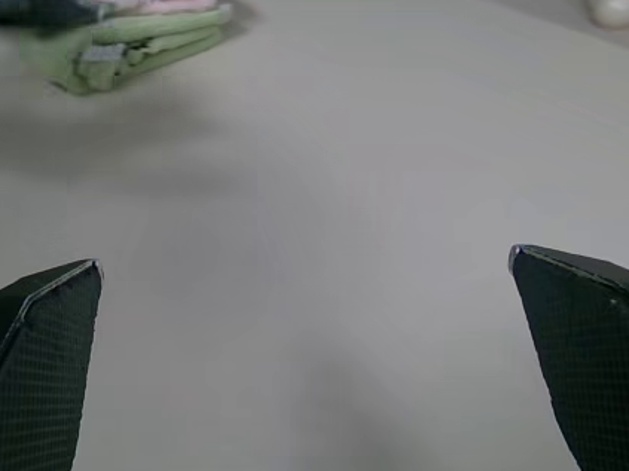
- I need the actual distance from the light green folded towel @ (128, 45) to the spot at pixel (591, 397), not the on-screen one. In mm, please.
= 425
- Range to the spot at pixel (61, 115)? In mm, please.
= 399
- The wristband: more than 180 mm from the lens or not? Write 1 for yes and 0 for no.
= not in frame
